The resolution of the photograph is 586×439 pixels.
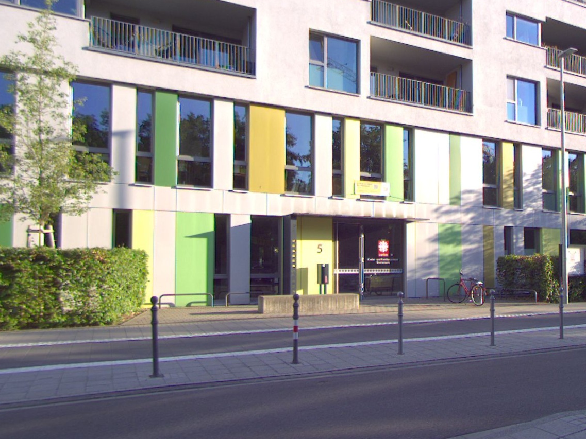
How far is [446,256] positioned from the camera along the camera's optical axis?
20.4m

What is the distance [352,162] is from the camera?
19.3m

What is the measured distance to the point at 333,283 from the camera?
18823mm

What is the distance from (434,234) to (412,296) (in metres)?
3.24

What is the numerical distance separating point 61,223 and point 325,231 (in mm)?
8313

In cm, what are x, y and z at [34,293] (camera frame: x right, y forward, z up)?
(-610, 1331, -174)

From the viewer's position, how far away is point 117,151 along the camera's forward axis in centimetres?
1664

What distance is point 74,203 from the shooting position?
53.0 feet

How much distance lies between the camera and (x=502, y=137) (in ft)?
71.8

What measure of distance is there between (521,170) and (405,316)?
510 inches

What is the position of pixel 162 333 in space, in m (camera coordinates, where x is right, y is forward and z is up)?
(-2.56, 10.59, -2.19)

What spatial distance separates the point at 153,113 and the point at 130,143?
117 cm

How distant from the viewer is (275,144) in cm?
1836

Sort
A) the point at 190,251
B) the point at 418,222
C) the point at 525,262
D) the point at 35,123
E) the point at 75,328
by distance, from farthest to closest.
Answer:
the point at 418,222
the point at 525,262
the point at 190,251
the point at 35,123
the point at 75,328

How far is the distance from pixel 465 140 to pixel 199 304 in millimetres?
12824

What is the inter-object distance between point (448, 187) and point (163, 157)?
36.7ft

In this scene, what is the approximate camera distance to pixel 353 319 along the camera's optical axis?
12.3m

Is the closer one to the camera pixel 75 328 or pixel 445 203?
pixel 75 328

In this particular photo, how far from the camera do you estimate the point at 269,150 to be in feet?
59.7

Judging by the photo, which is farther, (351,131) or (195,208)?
(351,131)

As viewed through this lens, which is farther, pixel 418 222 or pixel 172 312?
pixel 418 222

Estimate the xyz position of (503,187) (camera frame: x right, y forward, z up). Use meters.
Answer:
(9.45, 21.73, 1.43)

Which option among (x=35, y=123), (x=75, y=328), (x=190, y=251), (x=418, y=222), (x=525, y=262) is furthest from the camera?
(x=418, y=222)
